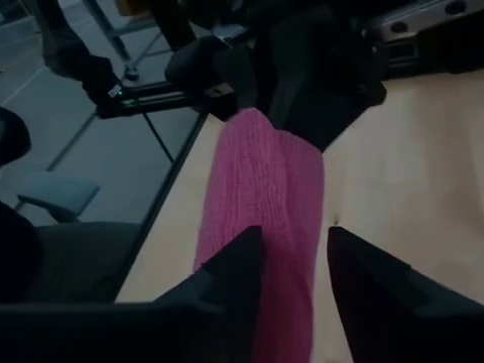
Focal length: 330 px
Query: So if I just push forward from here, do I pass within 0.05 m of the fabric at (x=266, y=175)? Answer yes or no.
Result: Yes.
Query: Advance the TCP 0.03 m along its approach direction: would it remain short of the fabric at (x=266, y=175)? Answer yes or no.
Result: No.
